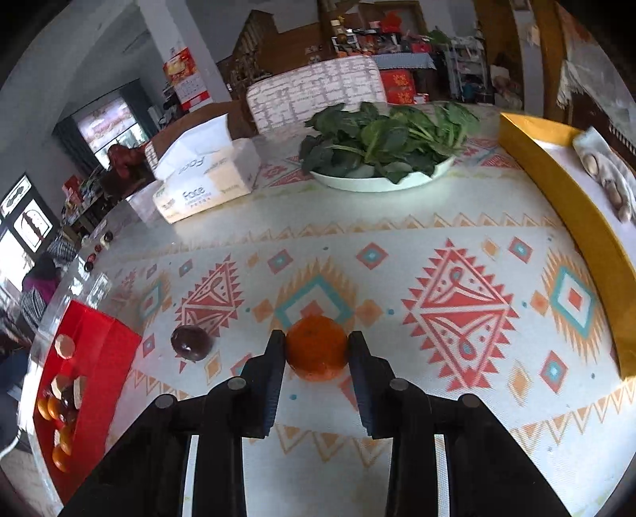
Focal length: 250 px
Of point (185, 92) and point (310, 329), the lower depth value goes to point (310, 329).
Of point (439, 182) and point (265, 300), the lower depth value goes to point (265, 300).
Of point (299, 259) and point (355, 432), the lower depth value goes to point (355, 432).
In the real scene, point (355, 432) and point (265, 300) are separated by 10.6 centimeters, point to point.
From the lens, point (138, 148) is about 251.5 centimeters away.
